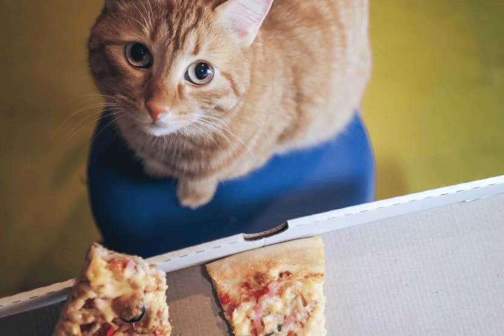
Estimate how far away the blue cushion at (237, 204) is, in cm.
61.2
